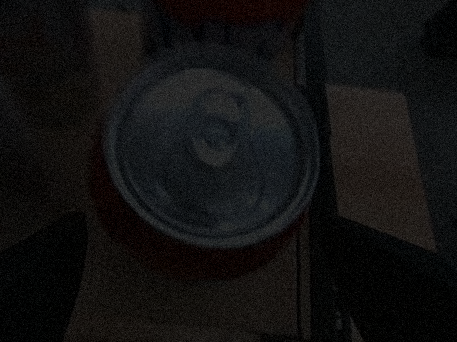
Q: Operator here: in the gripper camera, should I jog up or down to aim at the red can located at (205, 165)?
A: Up.
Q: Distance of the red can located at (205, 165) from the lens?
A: Approx. 3.7 inches.
